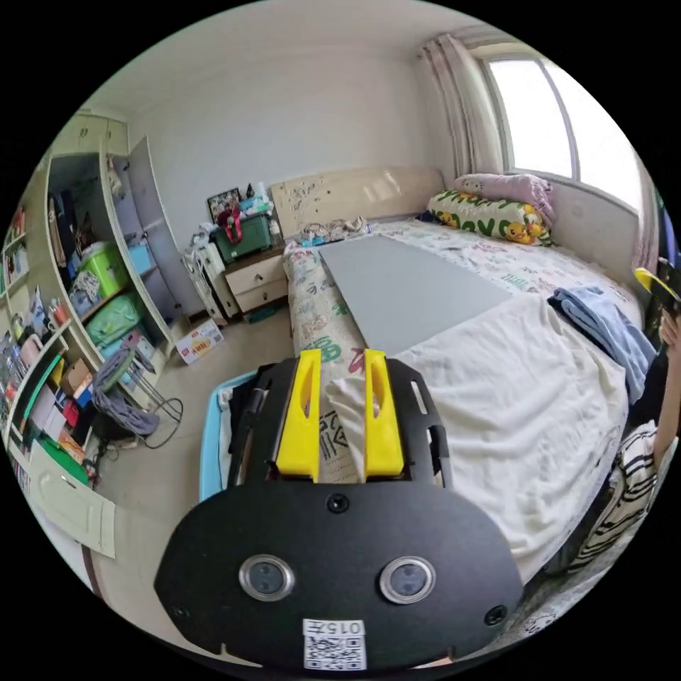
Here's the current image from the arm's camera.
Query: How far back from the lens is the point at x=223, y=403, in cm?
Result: 84.2cm.
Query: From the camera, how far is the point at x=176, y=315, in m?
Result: Around 2.472m.
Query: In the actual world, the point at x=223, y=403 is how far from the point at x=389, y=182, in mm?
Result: Roughly 3129mm in a straight line.
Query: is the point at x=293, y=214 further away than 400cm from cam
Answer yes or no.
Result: no
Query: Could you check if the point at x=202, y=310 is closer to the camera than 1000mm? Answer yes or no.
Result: no
